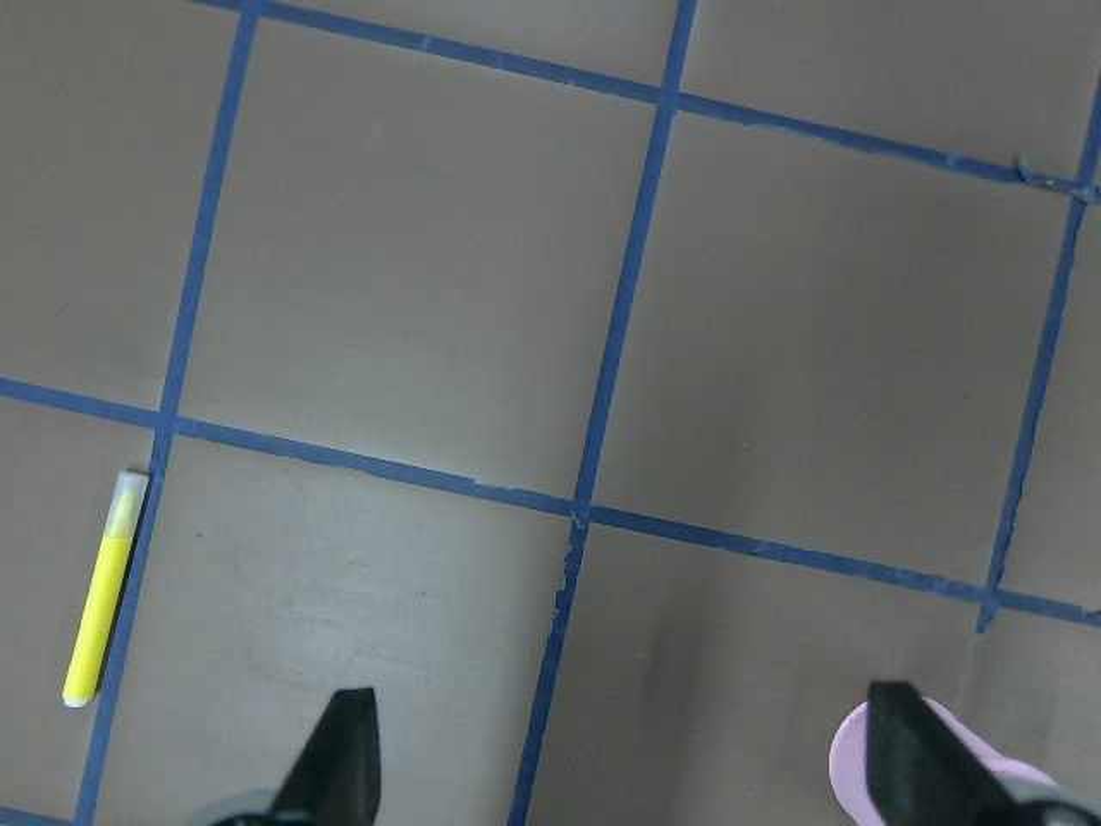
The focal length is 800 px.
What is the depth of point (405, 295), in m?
0.454
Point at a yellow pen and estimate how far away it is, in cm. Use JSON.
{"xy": [105, 589], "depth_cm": 44.2}
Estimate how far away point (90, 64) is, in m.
0.449
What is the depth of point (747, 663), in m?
0.460
